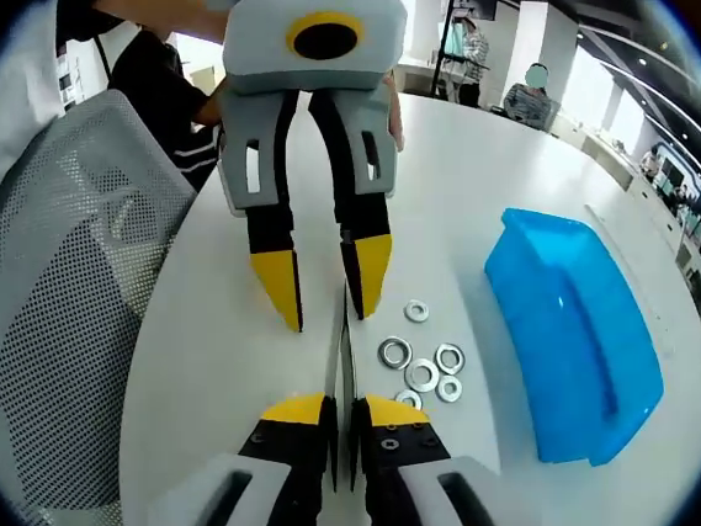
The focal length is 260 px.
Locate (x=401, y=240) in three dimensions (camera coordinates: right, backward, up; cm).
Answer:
(3.9, -19.7, 1.7)

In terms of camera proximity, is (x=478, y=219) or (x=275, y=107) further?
(x=478, y=219)

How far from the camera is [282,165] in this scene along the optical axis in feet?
0.39

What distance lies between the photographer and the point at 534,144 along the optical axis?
0.47m

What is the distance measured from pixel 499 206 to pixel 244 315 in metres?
0.27

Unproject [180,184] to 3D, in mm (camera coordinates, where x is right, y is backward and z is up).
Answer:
(-170, -213, 82)

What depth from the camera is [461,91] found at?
71.33 inches

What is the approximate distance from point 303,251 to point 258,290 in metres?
0.04

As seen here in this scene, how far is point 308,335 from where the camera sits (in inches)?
5.55

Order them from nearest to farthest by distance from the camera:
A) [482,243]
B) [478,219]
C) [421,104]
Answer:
[482,243]
[478,219]
[421,104]

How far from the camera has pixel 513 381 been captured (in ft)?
0.41

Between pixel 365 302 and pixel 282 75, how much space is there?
12.2cm

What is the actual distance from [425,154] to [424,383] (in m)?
0.28

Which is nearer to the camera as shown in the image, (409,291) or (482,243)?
(409,291)

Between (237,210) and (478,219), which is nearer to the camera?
(237,210)

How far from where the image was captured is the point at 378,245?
13.3 centimetres

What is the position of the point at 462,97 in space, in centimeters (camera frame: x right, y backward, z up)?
(101.3, -186.4, 151.5)

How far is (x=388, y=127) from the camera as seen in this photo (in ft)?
0.42

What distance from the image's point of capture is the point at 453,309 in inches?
6.25

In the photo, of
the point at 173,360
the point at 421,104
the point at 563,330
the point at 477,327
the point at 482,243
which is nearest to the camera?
the point at 563,330

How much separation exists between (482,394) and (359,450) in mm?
75

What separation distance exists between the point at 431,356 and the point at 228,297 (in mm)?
130

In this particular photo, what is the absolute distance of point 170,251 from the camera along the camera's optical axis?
0.573 ft
